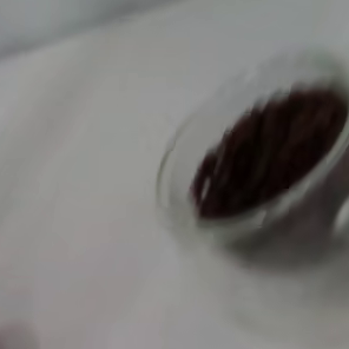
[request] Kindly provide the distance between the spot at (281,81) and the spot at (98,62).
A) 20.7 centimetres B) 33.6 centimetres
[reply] B
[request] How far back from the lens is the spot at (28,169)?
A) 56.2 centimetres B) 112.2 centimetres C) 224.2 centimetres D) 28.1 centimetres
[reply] A
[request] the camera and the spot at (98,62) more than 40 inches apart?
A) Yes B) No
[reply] B
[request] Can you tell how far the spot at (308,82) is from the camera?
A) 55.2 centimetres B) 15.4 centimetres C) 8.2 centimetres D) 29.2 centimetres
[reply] D
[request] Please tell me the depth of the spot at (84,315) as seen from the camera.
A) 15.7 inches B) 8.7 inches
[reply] A
